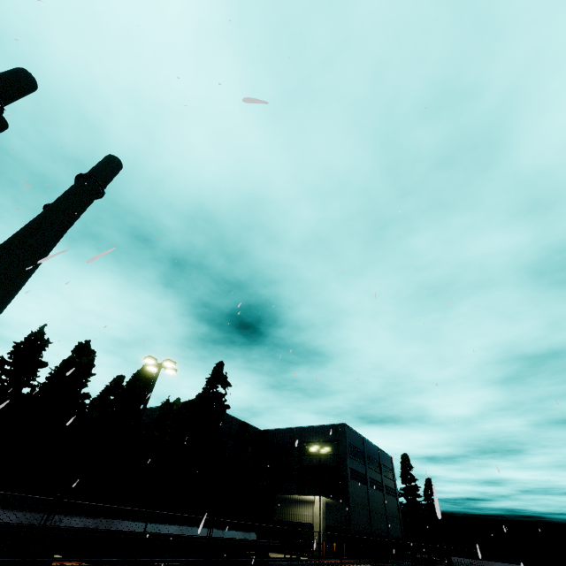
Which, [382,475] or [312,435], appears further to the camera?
[382,475]

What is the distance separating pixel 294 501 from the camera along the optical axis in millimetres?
33938

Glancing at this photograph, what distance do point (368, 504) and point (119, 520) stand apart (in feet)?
153

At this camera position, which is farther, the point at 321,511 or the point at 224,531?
the point at 321,511

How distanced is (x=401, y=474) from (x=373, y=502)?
108 ft

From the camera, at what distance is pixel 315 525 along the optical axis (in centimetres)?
3123

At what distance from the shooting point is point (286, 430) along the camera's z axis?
1917 inches

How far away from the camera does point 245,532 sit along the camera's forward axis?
1224 centimetres

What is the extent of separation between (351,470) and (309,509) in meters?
11.4

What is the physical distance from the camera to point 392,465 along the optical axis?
5756 centimetres

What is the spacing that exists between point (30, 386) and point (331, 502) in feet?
126

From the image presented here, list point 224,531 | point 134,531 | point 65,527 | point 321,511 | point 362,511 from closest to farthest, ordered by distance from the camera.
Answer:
point 65,527 < point 134,531 < point 224,531 < point 321,511 < point 362,511

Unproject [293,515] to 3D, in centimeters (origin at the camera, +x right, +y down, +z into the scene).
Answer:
(119, 2725, 3322)

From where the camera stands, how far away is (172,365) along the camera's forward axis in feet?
63.7

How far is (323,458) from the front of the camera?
42781 millimetres

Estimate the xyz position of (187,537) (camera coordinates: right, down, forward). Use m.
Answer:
(-3.37, 9.01, 10.02)

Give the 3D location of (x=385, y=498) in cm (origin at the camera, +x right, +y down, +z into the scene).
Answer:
(1760, 3710, 4875)

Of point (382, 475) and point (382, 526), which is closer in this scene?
point (382, 526)

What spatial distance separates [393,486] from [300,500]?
3129 cm

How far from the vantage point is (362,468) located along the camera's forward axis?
44.9 meters

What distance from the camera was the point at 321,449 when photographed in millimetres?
34906

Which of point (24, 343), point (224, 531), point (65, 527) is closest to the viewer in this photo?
point (65, 527)

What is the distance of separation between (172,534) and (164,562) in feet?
2.29
